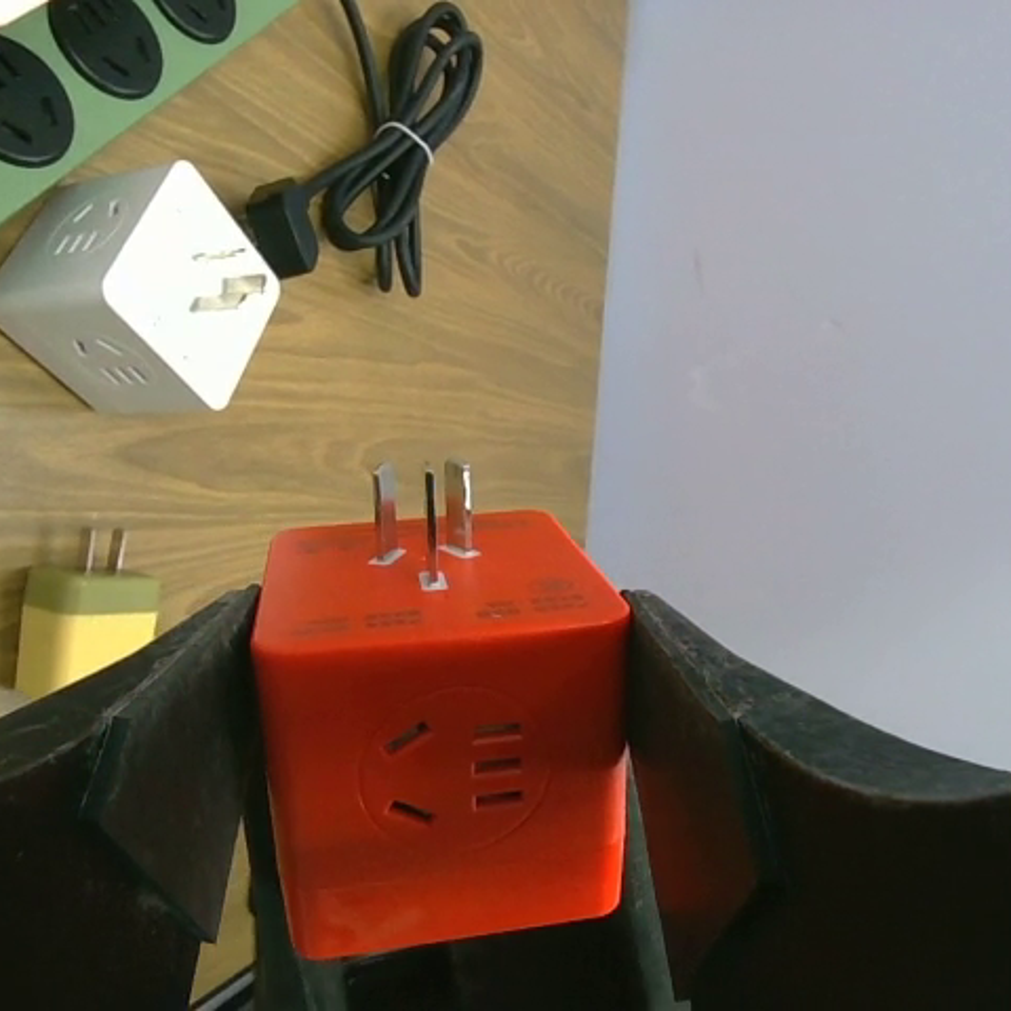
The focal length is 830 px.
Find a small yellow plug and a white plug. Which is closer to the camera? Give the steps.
Small yellow plug: pixel (87, 616), depth ≈ 27.8 cm
White plug: pixel (135, 289), depth ≈ 24.4 cm
Comparison: 24.4 < 27.8
Closer: white plug
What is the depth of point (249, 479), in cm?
37.8
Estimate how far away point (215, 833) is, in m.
0.117
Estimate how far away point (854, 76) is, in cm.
69.9
